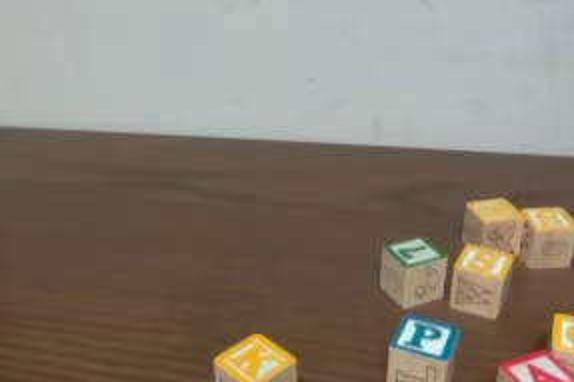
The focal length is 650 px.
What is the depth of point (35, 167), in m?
0.60
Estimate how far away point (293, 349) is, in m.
0.37
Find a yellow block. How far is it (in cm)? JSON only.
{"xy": [255, 359], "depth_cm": 31.8}
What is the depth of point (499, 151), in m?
0.60
